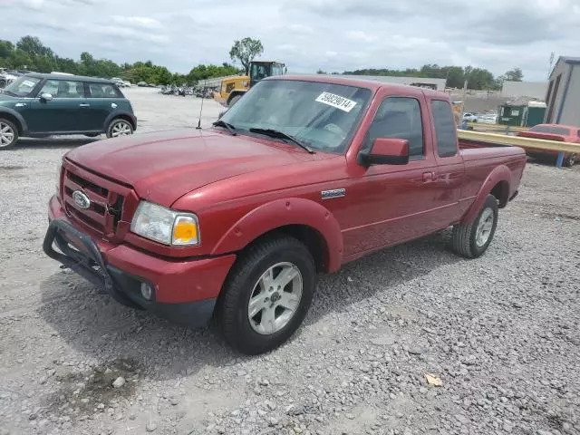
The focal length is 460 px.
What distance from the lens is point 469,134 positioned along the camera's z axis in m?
15.2

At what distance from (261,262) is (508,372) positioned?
1.95 meters

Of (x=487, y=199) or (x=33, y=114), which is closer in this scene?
(x=487, y=199)

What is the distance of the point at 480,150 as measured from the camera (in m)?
5.33

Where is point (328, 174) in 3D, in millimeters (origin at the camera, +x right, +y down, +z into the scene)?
(277, -309, 3340)

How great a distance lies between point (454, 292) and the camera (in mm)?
4605

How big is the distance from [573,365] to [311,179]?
2406mm

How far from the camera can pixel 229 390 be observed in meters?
2.90

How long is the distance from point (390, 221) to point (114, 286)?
2312 millimetres

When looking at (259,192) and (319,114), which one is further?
(319,114)

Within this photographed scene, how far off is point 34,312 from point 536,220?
24.8ft

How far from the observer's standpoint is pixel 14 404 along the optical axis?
2619 millimetres

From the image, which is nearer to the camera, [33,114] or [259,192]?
[259,192]

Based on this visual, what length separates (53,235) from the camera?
10.5 feet

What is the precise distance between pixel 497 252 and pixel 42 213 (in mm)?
5896

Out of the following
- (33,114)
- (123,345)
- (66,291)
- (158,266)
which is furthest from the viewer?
(33,114)

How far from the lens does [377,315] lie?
157 inches

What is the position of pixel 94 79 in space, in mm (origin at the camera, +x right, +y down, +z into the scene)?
(-5066, -3585, 12055)

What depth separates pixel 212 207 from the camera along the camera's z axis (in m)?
2.68

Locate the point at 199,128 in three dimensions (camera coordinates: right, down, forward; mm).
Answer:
(-853, -844, 4395)

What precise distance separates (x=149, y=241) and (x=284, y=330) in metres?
1.20

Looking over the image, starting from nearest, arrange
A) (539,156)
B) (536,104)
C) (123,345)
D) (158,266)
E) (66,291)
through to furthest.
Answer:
(158,266), (123,345), (66,291), (539,156), (536,104)

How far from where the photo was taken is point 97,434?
246 cm
